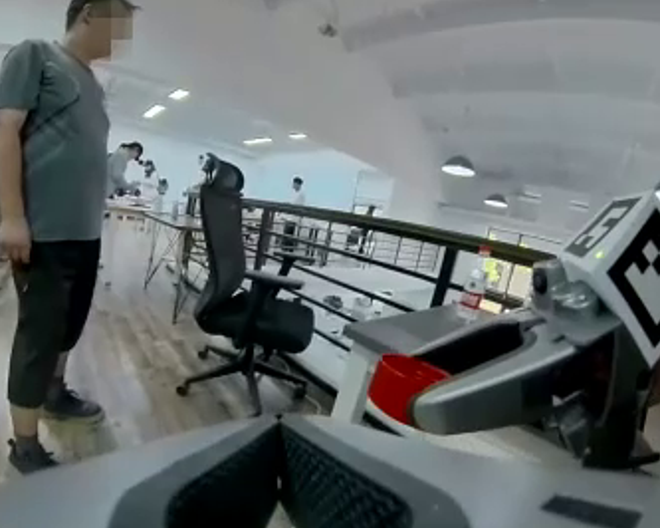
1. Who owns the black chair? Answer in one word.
Unknown
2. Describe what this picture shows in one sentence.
A robot gripper holds a red object near a small table by a railing, in a bright room with a wooden floor where a man stands on the left and other people are in the background.
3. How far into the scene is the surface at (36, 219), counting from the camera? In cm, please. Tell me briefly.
Approximately 57.8 cm.
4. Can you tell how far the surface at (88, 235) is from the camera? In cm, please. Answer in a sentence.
Its depth is about 73.7 cm.
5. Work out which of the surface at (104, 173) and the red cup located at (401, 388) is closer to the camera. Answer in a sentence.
It's the red cup located at (401, 388).
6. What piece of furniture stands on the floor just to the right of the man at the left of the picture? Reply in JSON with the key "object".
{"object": "office chair"}
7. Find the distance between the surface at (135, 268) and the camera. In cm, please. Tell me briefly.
Somewhere near 299.2 cm.
